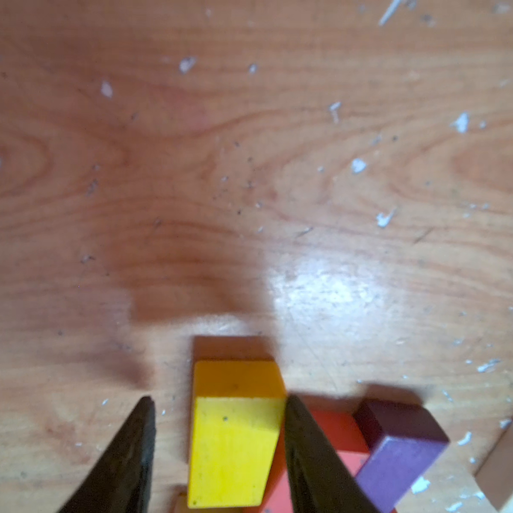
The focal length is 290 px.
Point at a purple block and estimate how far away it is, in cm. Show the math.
Pixel: (400, 452)
Edge pixels: (353, 417), (420, 475)
Apparent size = √((420 − 353)² + (475 − 417)²) = 89 px
Real size ≈ 3.3 cm
Depth = focal length × real size / apparent size = 290 × 3.3 / 89 = 10.8 cm
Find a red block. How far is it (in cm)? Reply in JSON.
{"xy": [336, 431], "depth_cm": 10.9}
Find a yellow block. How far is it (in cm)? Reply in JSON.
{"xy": [230, 452], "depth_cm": 9.7}
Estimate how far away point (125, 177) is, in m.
0.072
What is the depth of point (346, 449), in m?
0.104
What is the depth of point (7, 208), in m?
0.073
